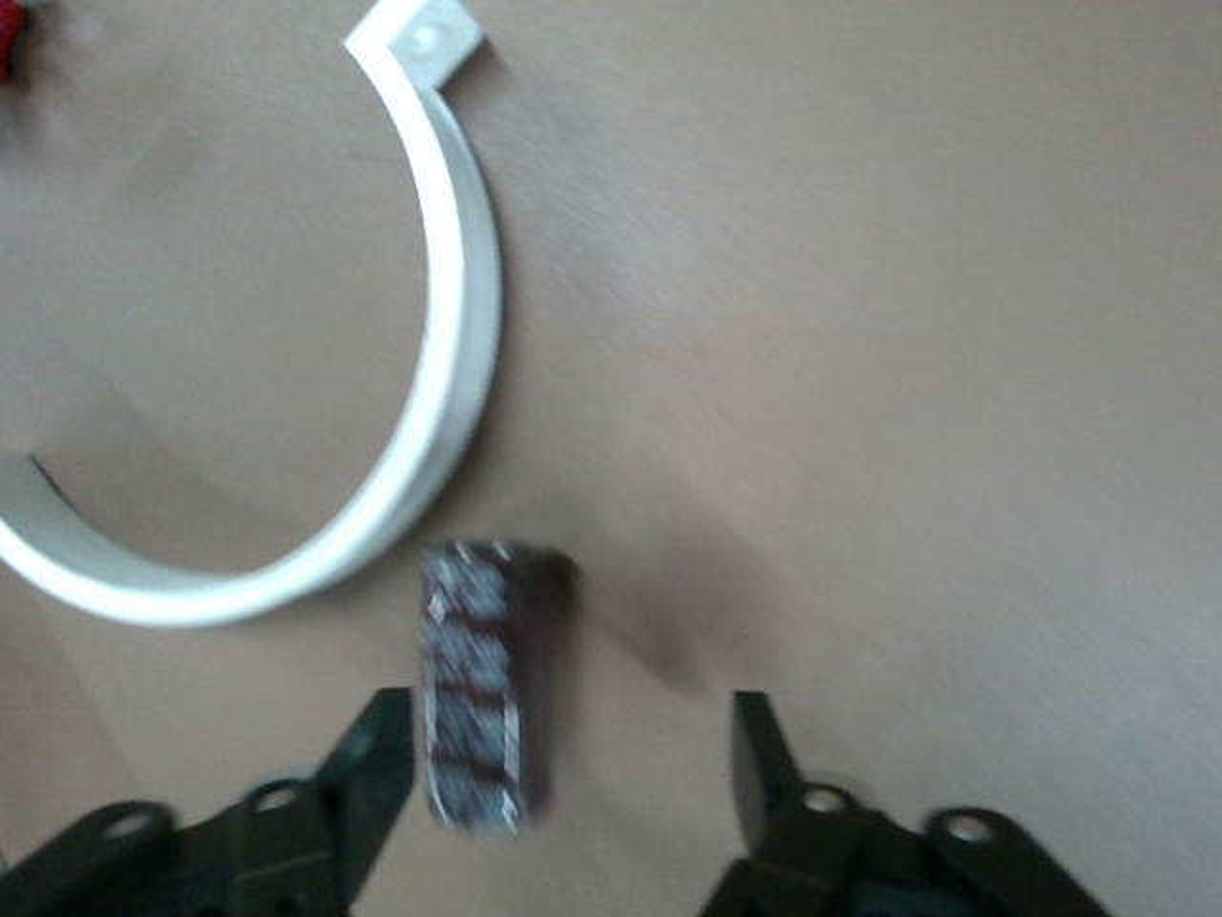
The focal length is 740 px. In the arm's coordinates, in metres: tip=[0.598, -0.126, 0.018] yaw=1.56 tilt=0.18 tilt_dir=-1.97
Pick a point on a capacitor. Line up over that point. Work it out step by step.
Capacitor: pixel (478, 707)
Spot straight below the gripper: (590, 711)
Error right in the image ≈ -0.020 m
Error up in the image ≈ 0.010 m
Image right, in the arm's axes = (cos(yaw), sin(yaw)) = (cos(1.56), sin(1.56)) = (0.011, 1.000)
Image up, in the arm's axes = (-sin(yaw), cos(yaw)) = (-1.000, 0.011)
Move = error right · image right + error up · image up = -0.020 · (0.011, 1.000) + 0.010 · (-1.000, 0.011) = (-0.010, -0.020) m
New position = tip + move = (0.598, -0.126) + (-0.010, -0.020) = (0.588, -0.146) m
Length of the move = √((-0.010)² + (-0.020)²) = 0.022 m
Lined up before the move (within 0.02 m)? 0.022 ≥ 0.02, so no
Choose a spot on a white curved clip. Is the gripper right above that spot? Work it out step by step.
White curved clip: pixel (413, 459)
Spot straight below the gripper: (590, 711)
Error right in the image ≈ -0.037 m
Error up in the image ≈ 0.065 m
Image right, in the arm's axes = (cos(yaw), sin(yaw)) = (cos(1.56), sin(1.56)) = (0.011, 1.000)
Image up, in the arm's axes = (-sin(yaw), cos(yaw)) = (-1.000, 0.011)
Move = error right · image right + error up · image up = -0.037 · (0.011, 1.000) + 0.065 · (-1.000, 0.011) = (-0.065, -0.036) m
New position = tip + move = (0.598, -0.126) + (-0.065, -0.036) = (0.533, -0.162) m
Length of the move = √((-0.065)² + (-0.036)²) = 0.074 m
Lined up (within 0.02 m)? 0.074 ≥ 0.02, so no
